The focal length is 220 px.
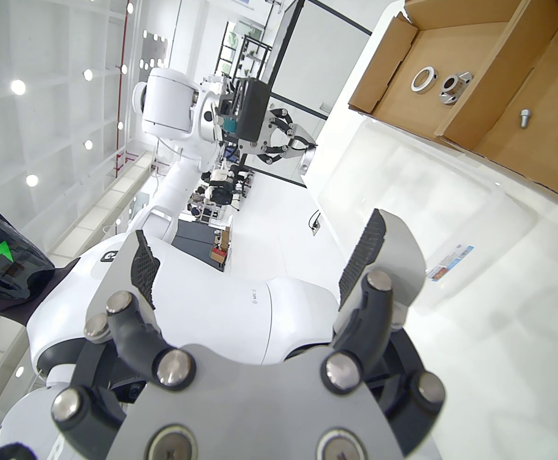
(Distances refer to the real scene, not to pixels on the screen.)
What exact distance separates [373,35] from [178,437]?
3.060ft

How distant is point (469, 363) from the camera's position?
280mm

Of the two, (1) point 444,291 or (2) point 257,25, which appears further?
(2) point 257,25

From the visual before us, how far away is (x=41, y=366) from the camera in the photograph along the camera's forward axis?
31.0cm

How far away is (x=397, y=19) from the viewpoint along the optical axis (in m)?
0.461

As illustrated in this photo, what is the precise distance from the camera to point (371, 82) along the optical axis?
20.74 inches

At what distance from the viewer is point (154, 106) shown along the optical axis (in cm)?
31.3

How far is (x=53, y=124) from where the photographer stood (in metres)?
3.918

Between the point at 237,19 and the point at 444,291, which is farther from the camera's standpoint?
the point at 237,19

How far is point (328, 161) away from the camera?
73.4 cm

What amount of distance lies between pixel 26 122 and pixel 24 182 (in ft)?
3.779

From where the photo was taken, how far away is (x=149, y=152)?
657.2 cm

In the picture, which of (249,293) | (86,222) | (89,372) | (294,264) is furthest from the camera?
(86,222)

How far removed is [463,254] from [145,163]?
7.966m

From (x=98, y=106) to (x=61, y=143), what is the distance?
1.433 meters

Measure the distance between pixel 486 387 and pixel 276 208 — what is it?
316.7 cm

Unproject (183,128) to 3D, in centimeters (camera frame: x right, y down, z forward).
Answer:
(-15.9, -16.5, 34.2)

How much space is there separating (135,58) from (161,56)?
0.716 m

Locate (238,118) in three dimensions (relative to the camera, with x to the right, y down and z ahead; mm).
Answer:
(-49, -128, 244)

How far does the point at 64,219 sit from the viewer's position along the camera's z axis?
16.381ft

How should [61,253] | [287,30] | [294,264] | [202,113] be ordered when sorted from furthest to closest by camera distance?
[61,253]
[294,264]
[287,30]
[202,113]

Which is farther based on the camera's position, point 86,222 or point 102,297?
point 86,222

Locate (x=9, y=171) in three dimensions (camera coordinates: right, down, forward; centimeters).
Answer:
(-487.1, -102.9, 331.8)
